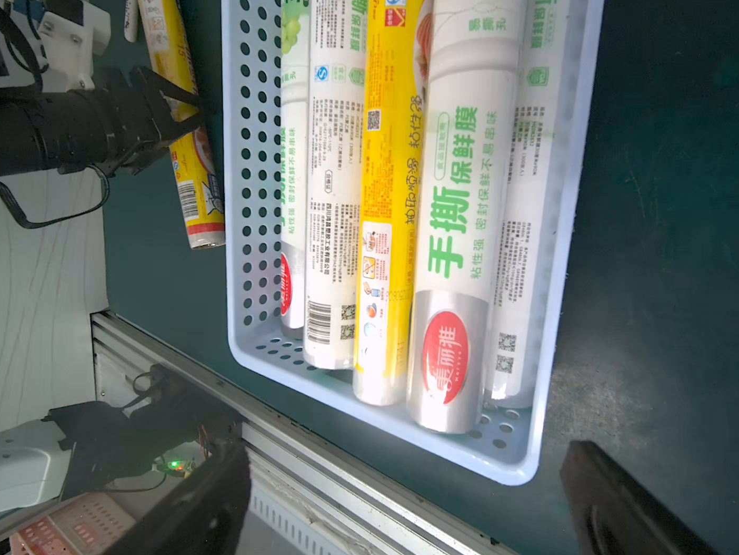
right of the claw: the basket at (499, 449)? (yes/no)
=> Yes.
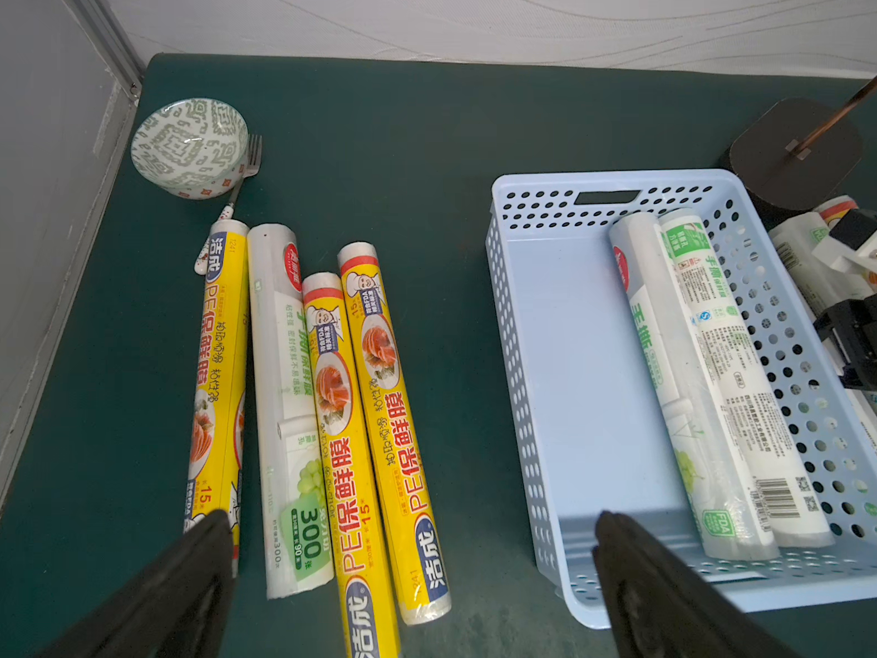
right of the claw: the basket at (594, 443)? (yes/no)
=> Yes.
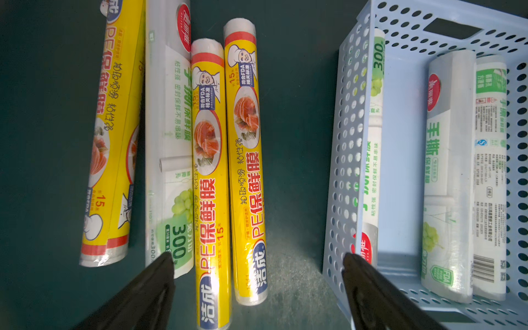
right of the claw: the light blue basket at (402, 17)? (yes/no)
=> Yes.
